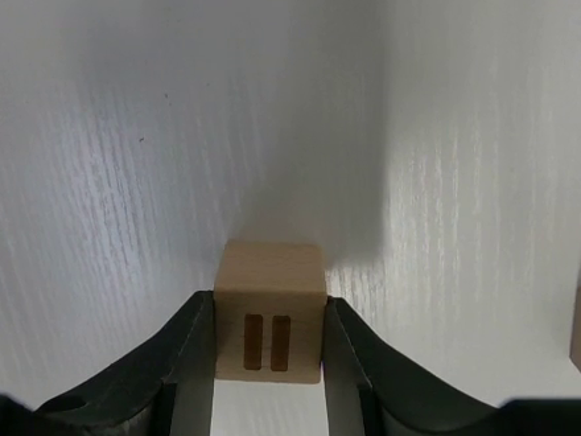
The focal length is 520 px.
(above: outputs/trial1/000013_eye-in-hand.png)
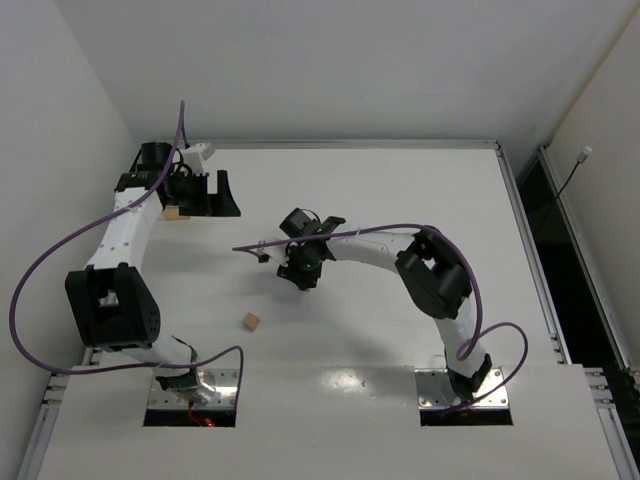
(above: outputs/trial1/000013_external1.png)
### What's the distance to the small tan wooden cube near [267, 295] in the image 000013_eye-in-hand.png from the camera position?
13.5 cm.

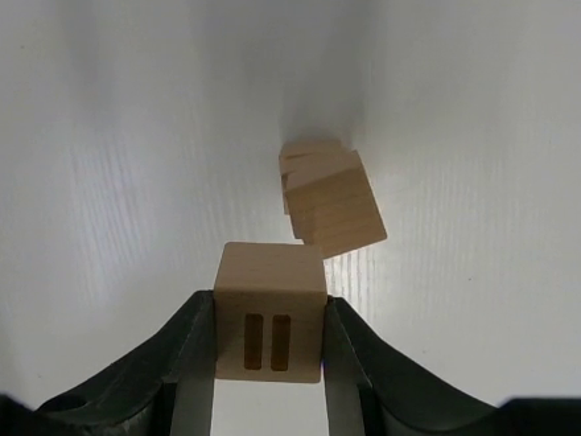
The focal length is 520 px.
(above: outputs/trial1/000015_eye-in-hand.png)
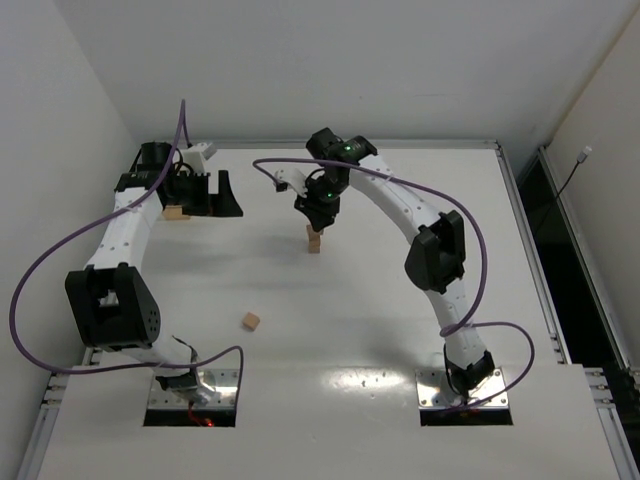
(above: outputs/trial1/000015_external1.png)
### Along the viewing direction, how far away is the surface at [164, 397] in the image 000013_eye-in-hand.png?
7.8 cm.

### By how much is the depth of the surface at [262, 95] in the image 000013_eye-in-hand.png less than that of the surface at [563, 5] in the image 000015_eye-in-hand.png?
10.0 cm.

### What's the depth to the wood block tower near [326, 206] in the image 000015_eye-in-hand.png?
18.4 cm.

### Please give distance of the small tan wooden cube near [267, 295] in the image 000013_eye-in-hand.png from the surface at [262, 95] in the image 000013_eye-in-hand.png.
5.4 cm.

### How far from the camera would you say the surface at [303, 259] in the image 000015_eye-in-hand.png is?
15.1 cm.

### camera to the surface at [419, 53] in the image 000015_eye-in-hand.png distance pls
25.3 cm.

